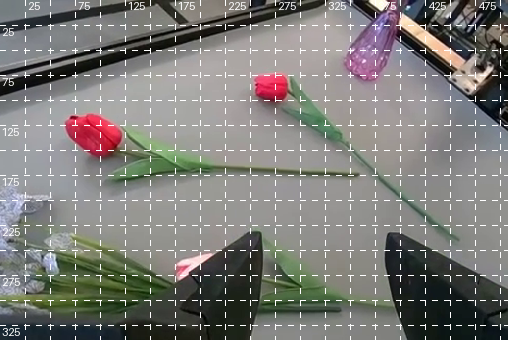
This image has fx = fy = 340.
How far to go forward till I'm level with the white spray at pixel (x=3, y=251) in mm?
134 mm.

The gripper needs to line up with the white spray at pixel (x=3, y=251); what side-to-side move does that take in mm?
Left by 242 mm.

